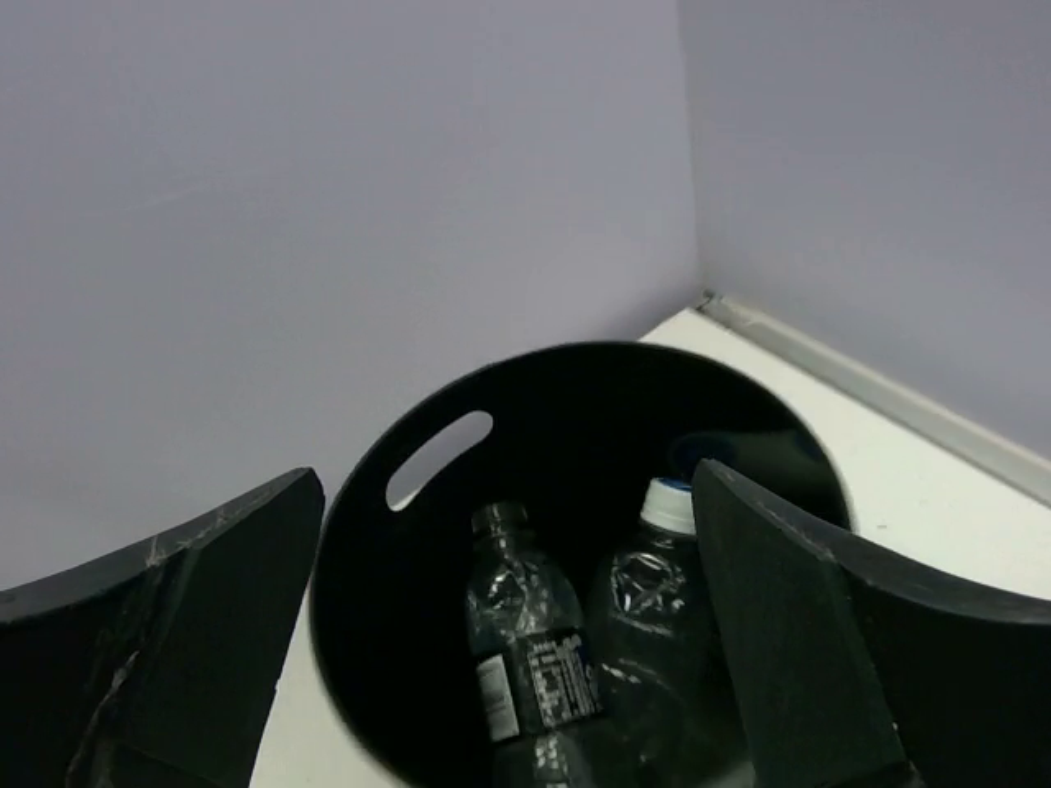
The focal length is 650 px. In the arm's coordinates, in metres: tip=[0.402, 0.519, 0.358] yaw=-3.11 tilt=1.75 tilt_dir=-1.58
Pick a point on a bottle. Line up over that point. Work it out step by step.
Bottle: at (549, 726)
Spot straight below the gripper: (610, 766)
Error right in the image ~ -0.022 m
Error up in the image ~ 0.012 m
Image right, in the arm's axes = (cos(yaw), sin(yaw)) = (cos(-3.11), sin(-3.11)) = (-1.000, -0.032)
Image up, in the arm's axes = (-sin(yaw), cos(yaw)) = (0.032, -1.000)
Move = error right * image right + error up * image up = -0.022 * (-1.000, -0.032) + 0.012 * (0.032, -1.000) = (0.022, -0.011) m
Target = tip + move = (0.402, 0.519) + (0.022, -0.011) = (0.424, 0.508) m
Length of the move = sqrt(0.022**2 + (-0.011)**2) = 0.025 m
Lined up before moving (within 0.02 m)? 0.025 >= 0.02, so no
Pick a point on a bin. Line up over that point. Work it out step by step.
Bin: at (588, 417)
Spot straight below the gripper: (610, 766)
Error right in the image ~ 0.010 m, after correcting for the viewing angle (in raw pixels, the point is left of the landing spot)
Error up in the image ~ 0.137 m
Image right, in the arm's axes = (cos(yaw), sin(yaw)) = (cos(-3.11), sin(-3.11)) = (-1.000, -0.032)
Image up, in the arm's axes = (-sin(yaw), cos(yaw)) = (0.032, -1.000)
Move = error right * image right + error up * image up = 0.010 * (-1.000, -0.032) + 0.137 * (0.032, -1.000) = (-0.006, -0.137) m
Target = tip + move = (0.402, 0.519) + (-0.006, -0.137) = (0.396, 0.382) m
Length of the move = sqrt((-0.006)**2 + (-0.137)**2) = 0.137 m
Lined up before moving (within 0.02 m)? 0.137 >= 0.02, so no
